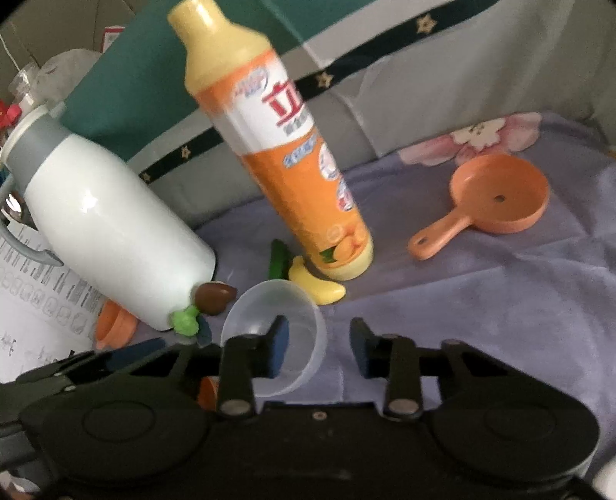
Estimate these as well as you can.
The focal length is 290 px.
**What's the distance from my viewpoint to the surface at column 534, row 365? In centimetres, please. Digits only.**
13.4

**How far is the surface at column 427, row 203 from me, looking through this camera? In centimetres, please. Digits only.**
25.4

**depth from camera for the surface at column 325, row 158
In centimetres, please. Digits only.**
17.9

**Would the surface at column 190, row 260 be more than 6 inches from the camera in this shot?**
yes

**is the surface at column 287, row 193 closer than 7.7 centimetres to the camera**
no

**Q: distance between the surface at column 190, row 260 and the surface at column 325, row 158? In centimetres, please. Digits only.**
22.5

